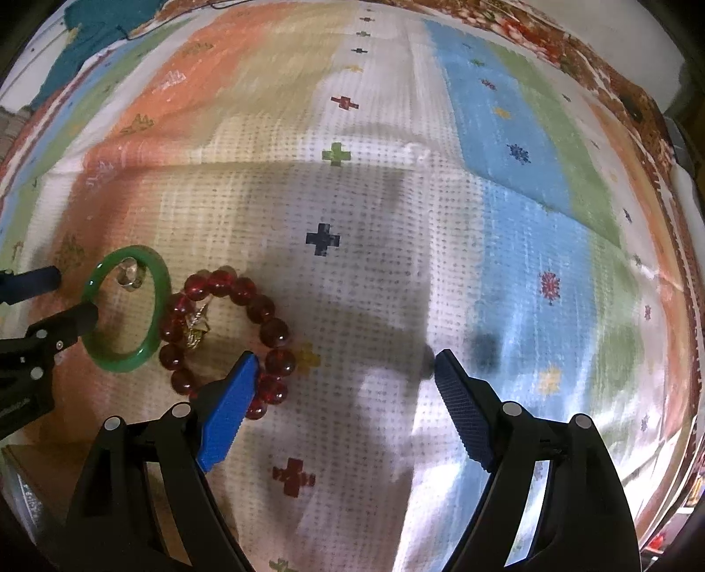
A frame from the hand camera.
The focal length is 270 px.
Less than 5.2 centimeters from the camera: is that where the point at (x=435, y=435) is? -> No.
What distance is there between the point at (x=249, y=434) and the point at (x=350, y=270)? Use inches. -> 3.6
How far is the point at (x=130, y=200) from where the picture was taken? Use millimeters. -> 127
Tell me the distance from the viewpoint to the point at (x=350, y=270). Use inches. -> 5.0
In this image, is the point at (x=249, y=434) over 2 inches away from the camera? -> Yes.
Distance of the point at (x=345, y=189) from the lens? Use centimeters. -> 13.6
